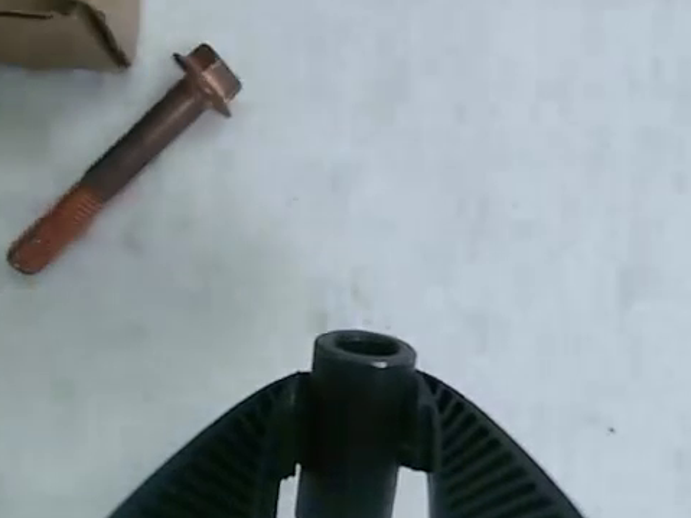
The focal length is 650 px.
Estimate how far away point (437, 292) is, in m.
0.185
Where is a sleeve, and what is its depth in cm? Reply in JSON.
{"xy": [357, 442], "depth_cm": 11.8}
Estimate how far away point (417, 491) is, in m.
0.183
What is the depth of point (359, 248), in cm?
18.4
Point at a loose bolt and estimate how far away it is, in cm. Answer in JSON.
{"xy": [120, 160], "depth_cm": 17.2}
